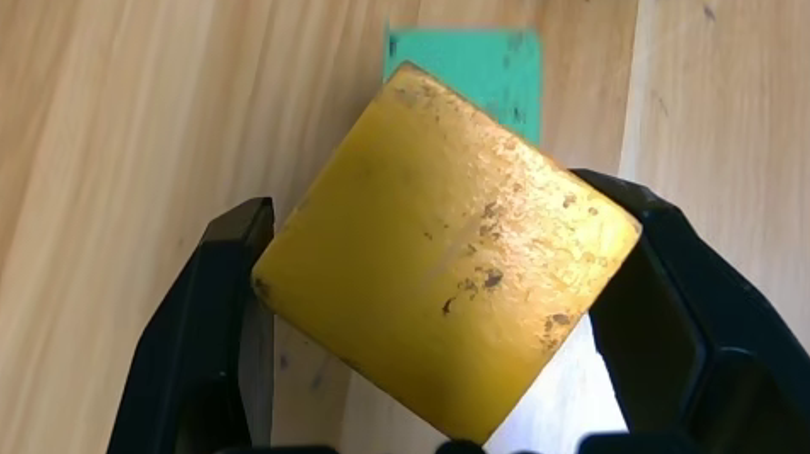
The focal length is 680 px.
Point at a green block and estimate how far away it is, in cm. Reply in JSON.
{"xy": [492, 67], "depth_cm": 17.1}
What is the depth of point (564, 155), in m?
0.24
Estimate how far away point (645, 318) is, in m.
0.09
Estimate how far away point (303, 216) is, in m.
0.09
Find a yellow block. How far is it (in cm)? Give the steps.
Location: (443, 254)
Edges: (323, 171), (560, 340)
Apparent size = sqrt((560 - 323)^2 + (340 - 171)^2) = 291 px
Physical size ≈ 4.0 cm
Distance = focal length * physical size / apparent size = 680 * 4.0 / 291 = 9.3 cm
